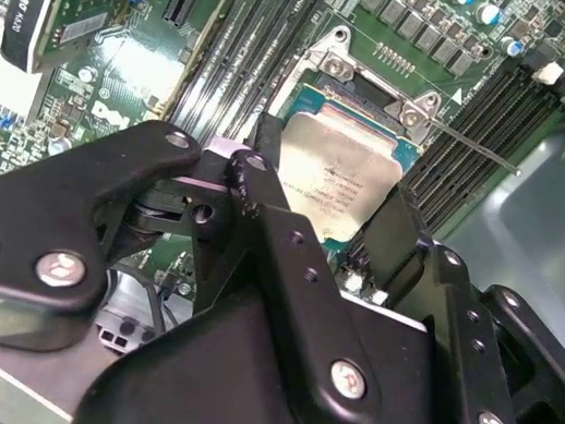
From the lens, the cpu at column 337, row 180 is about 14.4 cm away.
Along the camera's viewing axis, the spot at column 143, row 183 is 9.0 cm out.
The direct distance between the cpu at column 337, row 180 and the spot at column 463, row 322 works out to 6.7 cm.
